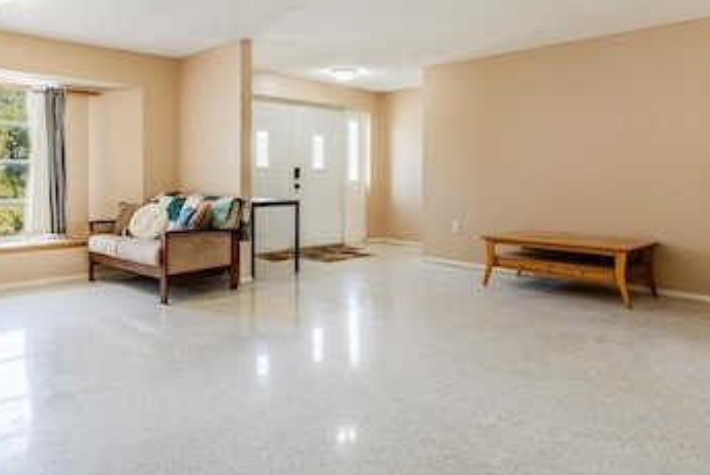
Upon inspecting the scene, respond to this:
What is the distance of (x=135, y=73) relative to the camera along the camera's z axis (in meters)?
5.36

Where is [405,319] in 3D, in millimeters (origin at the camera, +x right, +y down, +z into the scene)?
(374, 563, 3885)

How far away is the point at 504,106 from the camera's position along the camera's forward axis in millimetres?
5425

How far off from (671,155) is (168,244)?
170 inches

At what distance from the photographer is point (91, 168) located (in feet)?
19.0

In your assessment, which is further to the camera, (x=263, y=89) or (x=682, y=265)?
(x=263, y=89)

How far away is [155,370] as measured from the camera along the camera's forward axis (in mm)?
2939

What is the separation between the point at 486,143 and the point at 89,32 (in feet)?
13.3

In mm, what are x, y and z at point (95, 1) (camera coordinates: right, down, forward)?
(-1908, -1759, 3727)

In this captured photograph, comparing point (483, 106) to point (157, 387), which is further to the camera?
point (483, 106)

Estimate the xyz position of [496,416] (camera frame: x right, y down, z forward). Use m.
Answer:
(0.62, 0.75, 2.36)

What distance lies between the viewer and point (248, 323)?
3.81 metres

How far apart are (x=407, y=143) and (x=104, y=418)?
6.07 metres

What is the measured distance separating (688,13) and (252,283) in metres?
4.45

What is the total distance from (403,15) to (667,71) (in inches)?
91.6

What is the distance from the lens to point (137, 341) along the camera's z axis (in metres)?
3.44

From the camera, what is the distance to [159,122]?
558 centimetres

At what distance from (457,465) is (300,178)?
18.3ft

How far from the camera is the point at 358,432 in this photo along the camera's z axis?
2230mm

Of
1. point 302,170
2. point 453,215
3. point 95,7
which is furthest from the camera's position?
point 302,170

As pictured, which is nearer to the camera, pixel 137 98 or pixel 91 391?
pixel 91 391

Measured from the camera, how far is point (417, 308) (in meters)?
4.17

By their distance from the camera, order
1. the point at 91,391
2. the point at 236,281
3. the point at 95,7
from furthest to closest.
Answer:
the point at 236,281 > the point at 95,7 > the point at 91,391
